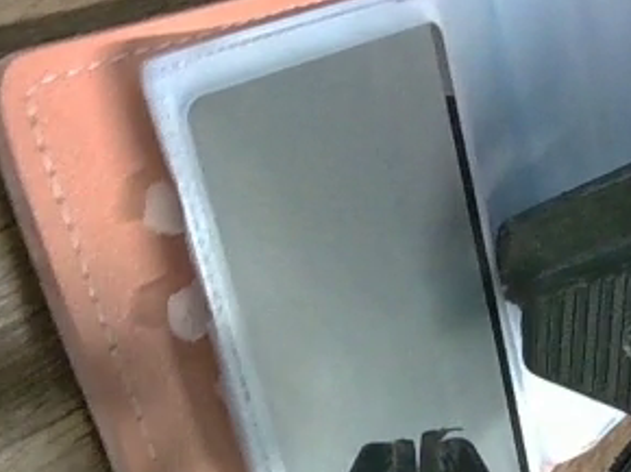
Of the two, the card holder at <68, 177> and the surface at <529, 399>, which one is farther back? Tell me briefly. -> The surface at <529, 399> is deeper.
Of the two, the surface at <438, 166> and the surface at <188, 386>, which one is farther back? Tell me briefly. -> The surface at <438, 166> is deeper.
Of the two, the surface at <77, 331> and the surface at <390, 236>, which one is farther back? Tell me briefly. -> The surface at <390, 236> is deeper.
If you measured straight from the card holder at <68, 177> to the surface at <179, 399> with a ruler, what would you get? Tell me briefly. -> About 0.029 metres, straight-line.
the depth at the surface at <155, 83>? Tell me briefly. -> Close to 0.097 metres.
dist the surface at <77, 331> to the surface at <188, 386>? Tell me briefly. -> The distance is about 0.016 metres.
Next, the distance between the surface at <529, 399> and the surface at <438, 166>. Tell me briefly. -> Roughly 0.049 metres.
